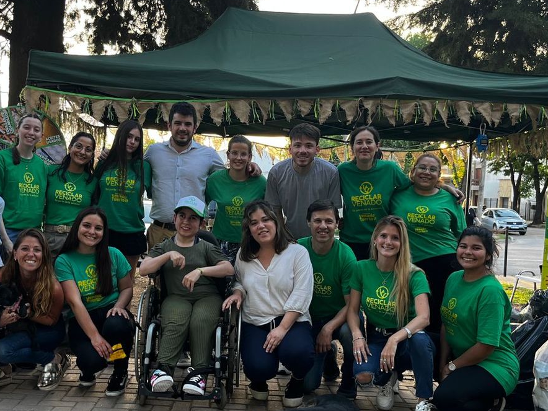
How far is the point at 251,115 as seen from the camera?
6.81m

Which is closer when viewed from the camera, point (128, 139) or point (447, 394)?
point (447, 394)

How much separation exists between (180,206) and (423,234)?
1.86 metres

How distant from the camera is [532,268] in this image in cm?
1454

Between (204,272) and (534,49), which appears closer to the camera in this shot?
(204,272)

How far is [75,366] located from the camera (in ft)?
15.8

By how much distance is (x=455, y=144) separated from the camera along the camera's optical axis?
1188 cm

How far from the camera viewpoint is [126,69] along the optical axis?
21.6 feet

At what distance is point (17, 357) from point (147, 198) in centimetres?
173

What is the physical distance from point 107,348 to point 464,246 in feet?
7.71

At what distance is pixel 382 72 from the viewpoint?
7.09 m

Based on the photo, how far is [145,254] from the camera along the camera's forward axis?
5092 mm

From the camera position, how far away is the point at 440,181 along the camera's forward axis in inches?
190

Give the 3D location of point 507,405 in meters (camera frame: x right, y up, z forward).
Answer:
(1.63, -1.40, 4.40)

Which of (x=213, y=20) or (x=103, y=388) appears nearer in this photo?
(x=103, y=388)

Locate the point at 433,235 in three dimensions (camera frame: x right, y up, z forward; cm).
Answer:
(117, -22, 463)

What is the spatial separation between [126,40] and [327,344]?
7939 mm

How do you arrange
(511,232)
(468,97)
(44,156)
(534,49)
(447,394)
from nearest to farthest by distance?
(447,394) < (44,156) < (468,97) < (534,49) < (511,232)

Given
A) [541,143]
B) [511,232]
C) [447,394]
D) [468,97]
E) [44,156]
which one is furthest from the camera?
[511,232]

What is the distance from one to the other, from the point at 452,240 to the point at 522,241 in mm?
23057

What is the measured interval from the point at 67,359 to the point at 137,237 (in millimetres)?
1092

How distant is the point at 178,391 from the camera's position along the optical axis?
3664 mm

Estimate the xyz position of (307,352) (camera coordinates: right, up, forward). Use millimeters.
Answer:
(206, -912, 3807)
